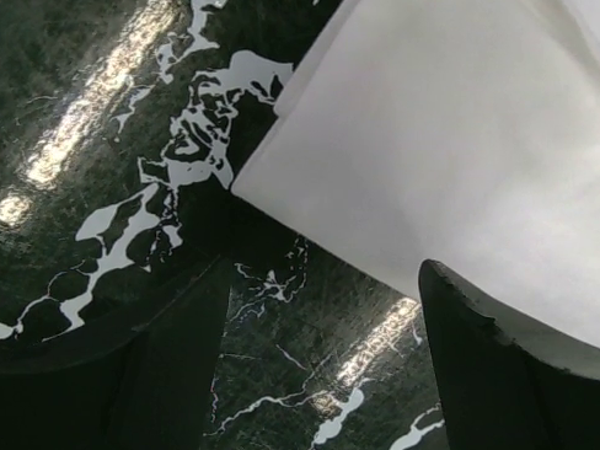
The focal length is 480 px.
What's the depth to the spot at pixel (422, 424)? Use a full sentence.
The spot at pixel (422, 424) has a depth from the camera of 19.3 centimetres.
Estimate the distance that separates the spot at pixel (312, 341) and the spot at pixel (65, 341). Use a full sentence.
As the crow flies, the spot at pixel (312, 341) to the spot at pixel (65, 341) is 10.2 centimetres.
Can you tell how far the spot at pixel (312, 341) is from the camera? Use a full sentence.
Along the camera's viewing axis, the spot at pixel (312, 341) is 17.4 centimetres out.
What depth would a depth sensor at the camera report for the spot at pixel (65, 341)? Use a full sentence.
The z-distance from the camera to the spot at pixel (65, 341) is 8.6 centimetres.
how far away is the spot at pixel (248, 315) from the spot at pixel (292, 278)
Use a full sentence.
The real-world distance between the spot at pixel (292, 278) and the spot at pixel (248, 315) is approximately 2.0 centimetres.
